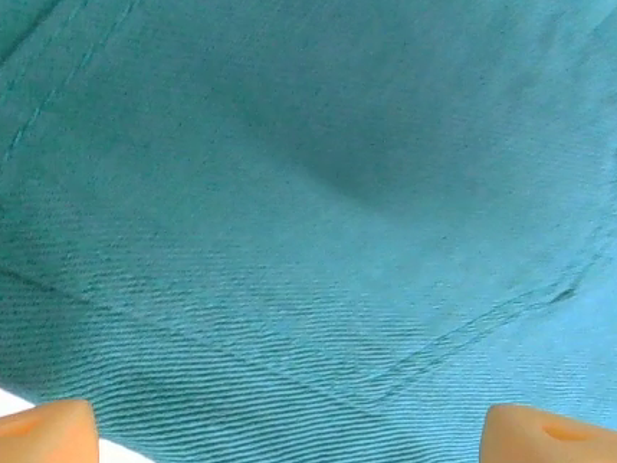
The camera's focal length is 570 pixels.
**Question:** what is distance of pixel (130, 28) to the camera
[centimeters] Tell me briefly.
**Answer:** Around 11.7 cm.

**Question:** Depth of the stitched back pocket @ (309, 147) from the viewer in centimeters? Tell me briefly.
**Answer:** The stitched back pocket @ (309, 147) sits about 13.7 cm away.

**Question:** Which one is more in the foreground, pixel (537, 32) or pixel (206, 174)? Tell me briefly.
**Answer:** It's pixel (206, 174).

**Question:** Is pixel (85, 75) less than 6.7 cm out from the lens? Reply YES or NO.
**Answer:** NO

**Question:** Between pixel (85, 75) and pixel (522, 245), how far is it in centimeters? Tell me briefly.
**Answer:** Around 12.6 cm, point to point.

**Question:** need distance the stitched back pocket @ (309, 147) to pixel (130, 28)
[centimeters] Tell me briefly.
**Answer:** They're about 4.8 cm apart.

